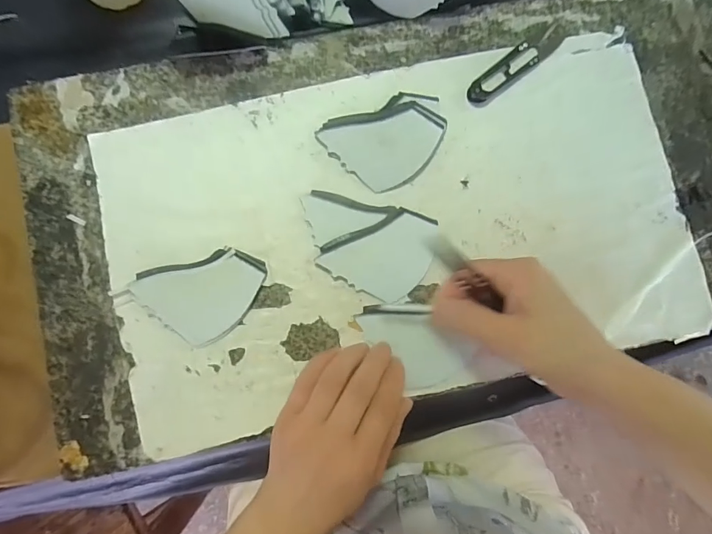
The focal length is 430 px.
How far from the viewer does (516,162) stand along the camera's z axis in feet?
1.152

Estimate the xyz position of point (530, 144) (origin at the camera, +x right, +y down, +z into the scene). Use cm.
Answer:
(14.5, -10.2, 35.7)

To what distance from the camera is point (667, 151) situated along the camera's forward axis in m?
0.360

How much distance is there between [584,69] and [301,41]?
0.240 meters

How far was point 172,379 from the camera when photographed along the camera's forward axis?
31.1cm

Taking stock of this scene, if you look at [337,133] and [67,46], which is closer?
[337,133]

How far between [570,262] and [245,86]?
296 mm

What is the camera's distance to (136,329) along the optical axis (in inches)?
12.29

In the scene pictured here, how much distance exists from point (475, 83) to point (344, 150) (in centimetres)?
12.1

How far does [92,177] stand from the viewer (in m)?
0.323

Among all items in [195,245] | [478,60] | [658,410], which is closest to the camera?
[658,410]

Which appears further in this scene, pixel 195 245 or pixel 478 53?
pixel 478 53

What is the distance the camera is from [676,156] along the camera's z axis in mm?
361

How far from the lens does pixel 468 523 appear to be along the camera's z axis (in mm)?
299

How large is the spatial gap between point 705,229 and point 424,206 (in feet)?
0.775

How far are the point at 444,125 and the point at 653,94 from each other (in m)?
0.188

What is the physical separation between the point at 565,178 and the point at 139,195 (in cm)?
34.3

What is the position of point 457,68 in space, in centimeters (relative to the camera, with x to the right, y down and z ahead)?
(8.4, -16.5, 35.4)

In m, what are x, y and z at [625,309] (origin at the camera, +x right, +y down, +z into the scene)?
(0.213, 0.034, 0.342)

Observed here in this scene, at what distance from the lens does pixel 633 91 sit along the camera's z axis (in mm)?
366

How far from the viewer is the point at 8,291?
1.105 ft

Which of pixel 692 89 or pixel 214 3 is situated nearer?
pixel 214 3

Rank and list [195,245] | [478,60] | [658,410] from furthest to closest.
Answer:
[478,60]
[195,245]
[658,410]
